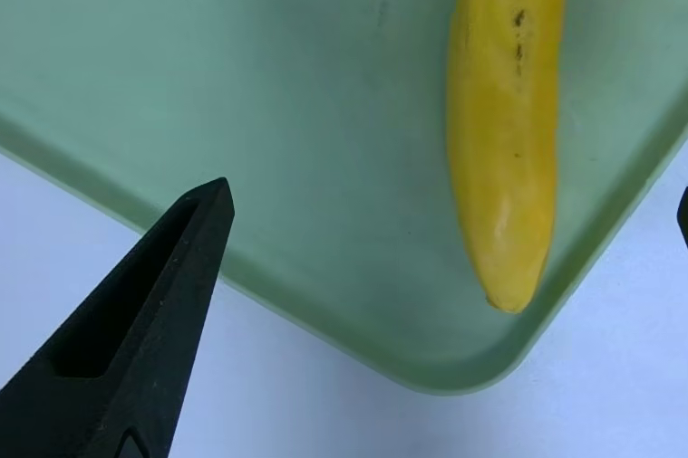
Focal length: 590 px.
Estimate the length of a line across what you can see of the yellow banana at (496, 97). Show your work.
Physical span ≈ 3.3 cm
Edges: (447, 92), (557, 105)
Span in pixels = √((557 − 447)² + (105 − 92)²) = 111 px
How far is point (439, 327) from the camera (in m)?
0.23
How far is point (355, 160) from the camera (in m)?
0.22
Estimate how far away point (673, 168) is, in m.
0.21
